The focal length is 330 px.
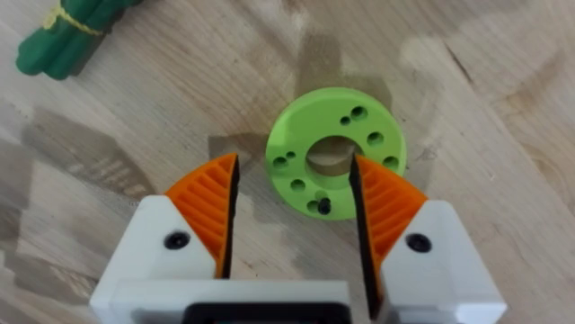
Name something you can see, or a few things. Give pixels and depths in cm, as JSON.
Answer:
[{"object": "vegetable", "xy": [59, 43], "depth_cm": 18.1}]

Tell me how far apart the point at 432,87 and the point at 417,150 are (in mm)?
43

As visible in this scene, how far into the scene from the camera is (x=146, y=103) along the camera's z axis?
0.216m

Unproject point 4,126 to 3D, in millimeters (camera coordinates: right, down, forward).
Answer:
(-201, -22, 229)

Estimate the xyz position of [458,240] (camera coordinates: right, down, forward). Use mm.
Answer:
(57, 29, 113)

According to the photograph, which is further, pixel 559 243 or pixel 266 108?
pixel 559 243

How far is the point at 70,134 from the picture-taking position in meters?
0.229

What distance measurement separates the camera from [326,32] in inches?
7.61

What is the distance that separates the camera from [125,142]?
9.03 inches

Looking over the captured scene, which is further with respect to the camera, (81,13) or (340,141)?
(340,141)

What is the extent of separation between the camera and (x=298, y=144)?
202mm

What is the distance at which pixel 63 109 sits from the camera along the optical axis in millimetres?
221

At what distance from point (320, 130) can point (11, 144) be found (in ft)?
0.725

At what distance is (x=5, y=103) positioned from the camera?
8.72 inches

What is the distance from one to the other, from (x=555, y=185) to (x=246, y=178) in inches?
8.53

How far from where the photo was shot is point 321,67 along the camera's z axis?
7.95 inches
